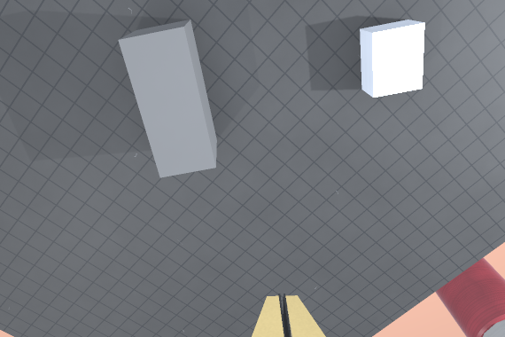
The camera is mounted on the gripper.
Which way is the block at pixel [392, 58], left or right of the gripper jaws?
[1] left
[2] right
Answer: 2
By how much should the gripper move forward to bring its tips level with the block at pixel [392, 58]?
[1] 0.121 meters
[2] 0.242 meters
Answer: 2
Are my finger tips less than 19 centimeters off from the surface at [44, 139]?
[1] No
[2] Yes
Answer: 1
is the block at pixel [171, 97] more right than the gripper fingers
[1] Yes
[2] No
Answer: 2
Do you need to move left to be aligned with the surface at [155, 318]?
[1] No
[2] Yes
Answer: 2
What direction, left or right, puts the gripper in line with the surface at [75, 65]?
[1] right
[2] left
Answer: 2
